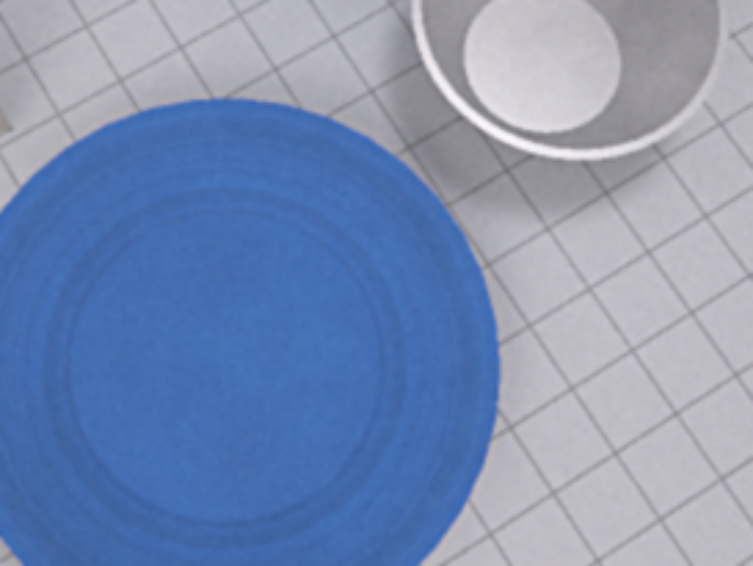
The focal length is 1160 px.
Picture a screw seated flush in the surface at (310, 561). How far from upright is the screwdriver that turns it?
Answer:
approximately 20°
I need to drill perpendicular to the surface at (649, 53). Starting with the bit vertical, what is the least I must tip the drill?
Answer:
approximately 60°
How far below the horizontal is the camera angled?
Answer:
approximately 76°
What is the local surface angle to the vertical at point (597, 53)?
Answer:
approximately 90°
